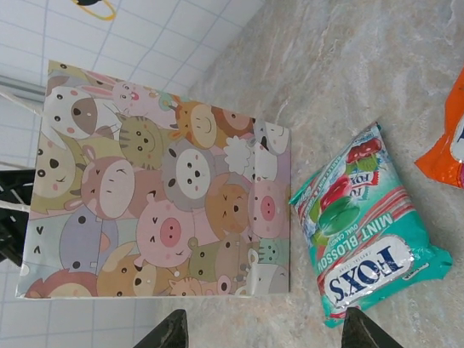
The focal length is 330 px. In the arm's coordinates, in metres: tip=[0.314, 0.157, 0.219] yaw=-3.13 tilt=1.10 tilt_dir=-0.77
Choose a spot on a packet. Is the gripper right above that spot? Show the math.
Packet: pixel (363, 231)
Where the gripper would land: right of the image
Error right in the image ~ -0.098 m
Error up in the image ~ 0.053 m
Image right, in the arm's axes = (cos(yaw), sin(yaw)) = (cos(-3.13), sin(-3.13)) = (-1.000, -0.012)
Image up, in the arm's axes = (-sin(yaw), cos(yaw)) = (0.012, -1.000)
Move = error right * image right + error up * image up = -0.098 * (-1.000, -0.012) + 0.053 * (0.012, -1.000) = (0.099, -0.052) m
Target = tip + move = (0.314, 0.157) + (0.099, -0.052) = (0.413, 0.105) m
Length of the move = sqrt(0.099**2 + (-0.052)**2) = 0.112 m
Lined up (within 0.02 m)? 0.112 >= 0.02, so no
